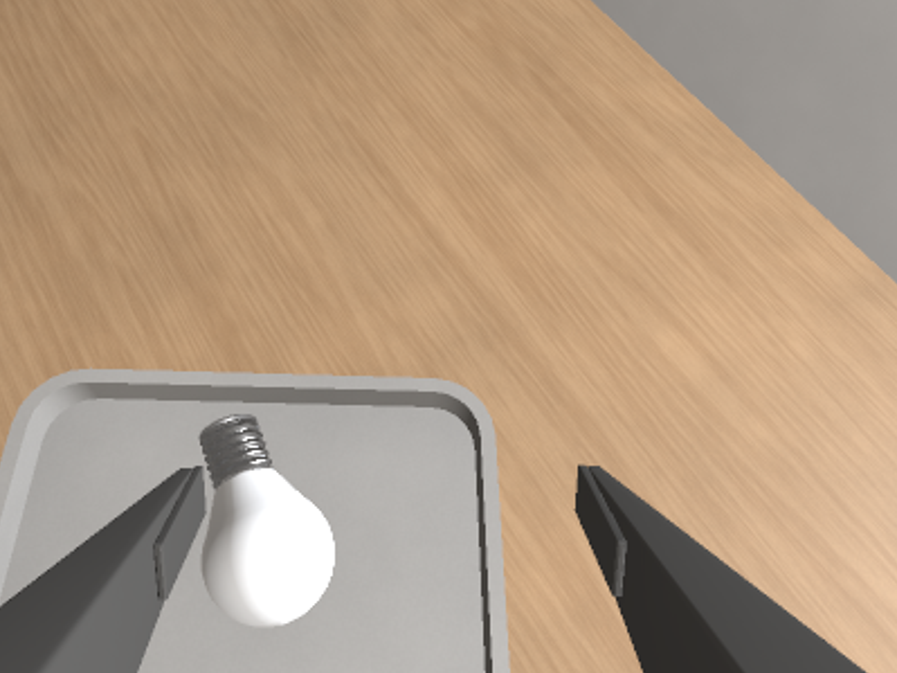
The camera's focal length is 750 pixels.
- Should you shift left or right to be lined up with the spot at (473, 113)? Return JSON.
- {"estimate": "right"}
- The bulb on the left side of the tool? Return JSON.
- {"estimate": true}
- how much distance between gripper fingers and the tray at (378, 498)
Use millimetres. Return JSON.
- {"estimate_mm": 29}
- If the gripper were to line up with the spot at (725, 442), would it shift left or right? Return JSON.
- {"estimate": "right"}
- How far in front of the tool tip does the spot at (473, 113) sit along the approach axis, ignoring sideways offset (millimetres)? Return JSON.
- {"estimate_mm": 122}
- How far in the gripper's pointing direction does the spot at (725, 442) lie beyond the fingertips (millimetres)? Return JSON.
- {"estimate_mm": 40}
